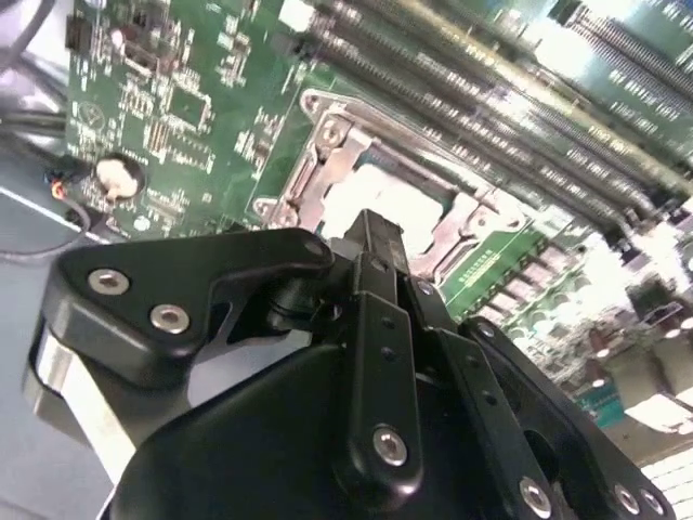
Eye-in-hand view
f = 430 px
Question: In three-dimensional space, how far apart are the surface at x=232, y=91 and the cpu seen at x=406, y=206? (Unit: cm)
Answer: 8.4 cm

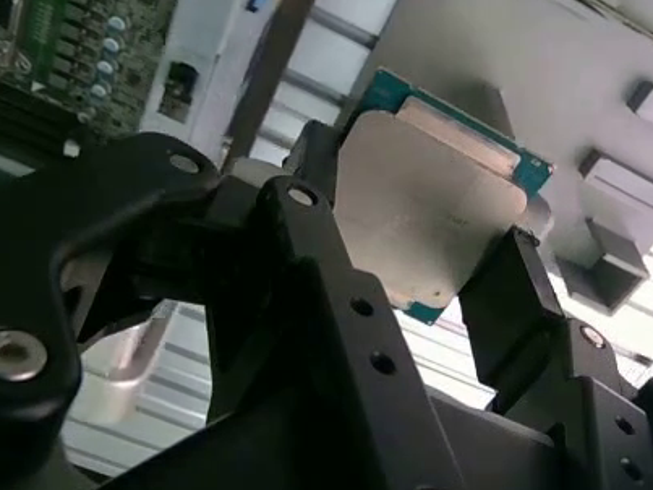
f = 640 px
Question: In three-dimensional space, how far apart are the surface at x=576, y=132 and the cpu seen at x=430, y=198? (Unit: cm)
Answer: 26.7 cm

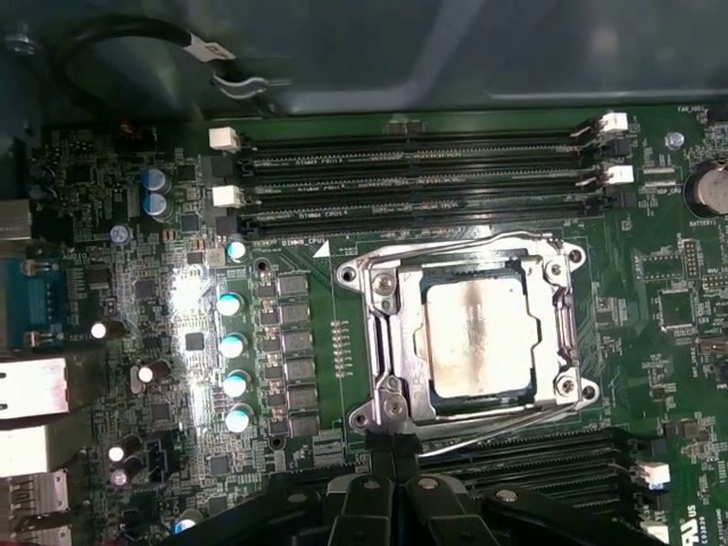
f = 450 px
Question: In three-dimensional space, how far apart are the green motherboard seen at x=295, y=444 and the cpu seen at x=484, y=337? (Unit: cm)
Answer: 8.3 cm

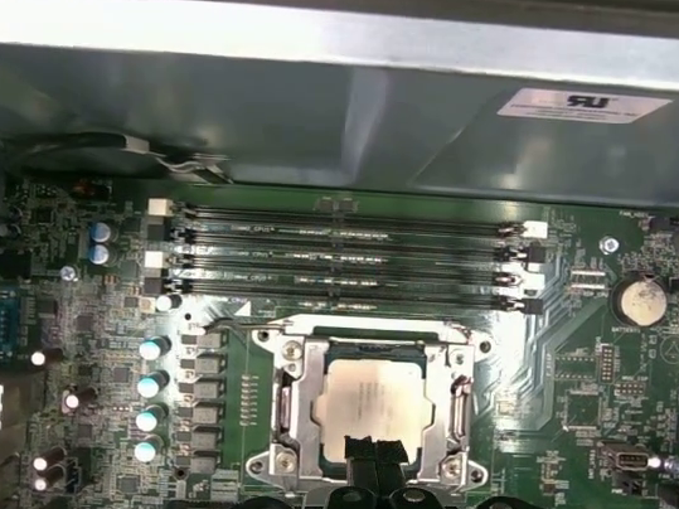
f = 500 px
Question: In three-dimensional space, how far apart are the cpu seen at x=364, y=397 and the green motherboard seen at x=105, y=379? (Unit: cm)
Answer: 11.1 cm

